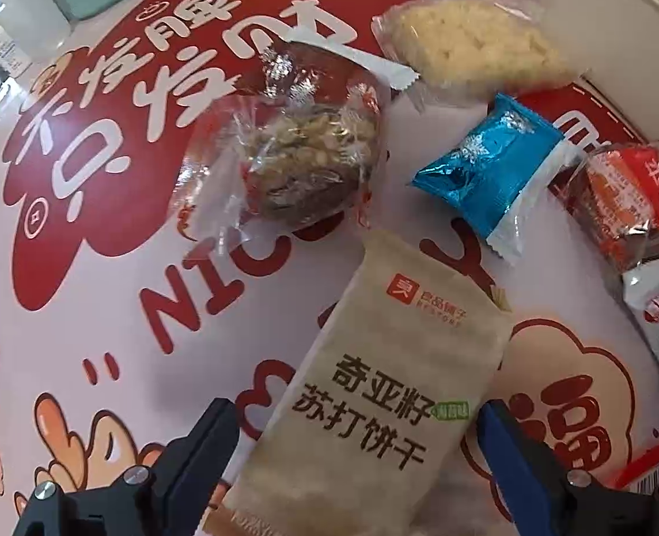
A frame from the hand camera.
Going straight from the beige cracker packet at pixel (385, 381) to the pale rice-cake bag at pixel (477, 46) covers 0.154 meters.
The distance from the camera to the pale rice-cake bag at pixel (477, 46) is 0.134 meters.
Along the camera's viewing axis, the beige cracker packet at pixel (385, 381) is 0.105 meters out.
distance from point (483, 507) to point (376, 387) is roughly 0.065 meters
Measured from the camera, point (512, 59) is 0.133 meters away.
By my estimate, point (483, 507) is 0.099 meters from the camera.
